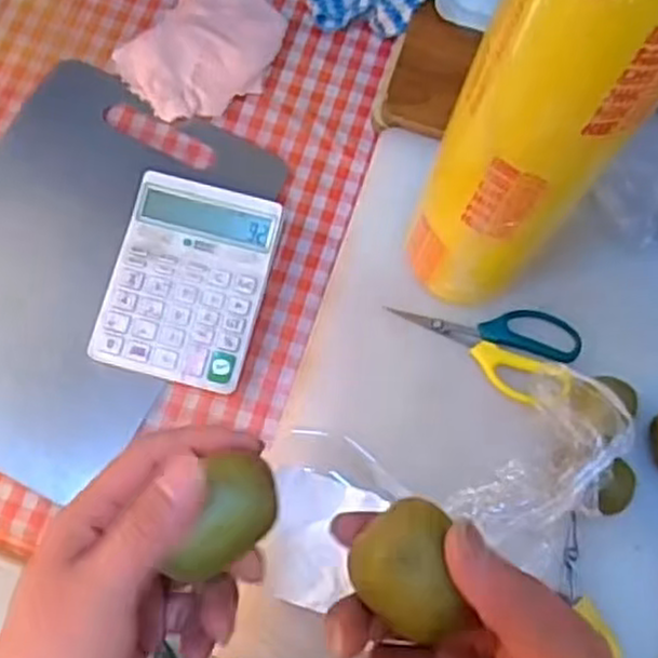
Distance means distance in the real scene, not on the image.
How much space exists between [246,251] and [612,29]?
1.190 feet

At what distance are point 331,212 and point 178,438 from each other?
1.347ft

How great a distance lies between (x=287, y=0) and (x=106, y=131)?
22.3 centimetres

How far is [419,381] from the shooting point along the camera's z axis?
644mm

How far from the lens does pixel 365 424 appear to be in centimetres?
63.1

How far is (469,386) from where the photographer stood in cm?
63.7

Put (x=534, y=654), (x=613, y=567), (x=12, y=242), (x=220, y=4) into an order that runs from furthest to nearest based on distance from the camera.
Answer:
(x=220, y=4) > (x=12, y=242) > (x=613, y=567) > (x=534, y=654)

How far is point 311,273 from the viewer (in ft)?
2.26

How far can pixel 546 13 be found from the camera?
376mm

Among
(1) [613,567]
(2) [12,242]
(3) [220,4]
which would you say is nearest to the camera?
(1) [613,567]

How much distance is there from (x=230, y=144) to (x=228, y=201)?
3.25 inches

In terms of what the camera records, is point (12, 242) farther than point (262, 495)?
Yes

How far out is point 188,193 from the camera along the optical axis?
667mm

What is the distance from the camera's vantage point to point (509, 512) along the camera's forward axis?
1.899 ft

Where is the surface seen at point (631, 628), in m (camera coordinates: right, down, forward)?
(0.215, 0.213, 0.590)

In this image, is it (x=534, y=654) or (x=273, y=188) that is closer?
(x=534, y=654)

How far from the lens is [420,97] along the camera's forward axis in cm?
69.8

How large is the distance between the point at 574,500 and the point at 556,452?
35mm

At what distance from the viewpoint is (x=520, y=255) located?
58.4 centimetres

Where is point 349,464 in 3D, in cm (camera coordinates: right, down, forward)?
(1.5, 10.0, 60.6)

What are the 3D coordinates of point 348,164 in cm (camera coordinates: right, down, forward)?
(1.7, -14.7, 72.6)

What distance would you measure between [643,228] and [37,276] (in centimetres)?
49.8

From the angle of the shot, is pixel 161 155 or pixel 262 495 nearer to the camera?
pixel 262 495
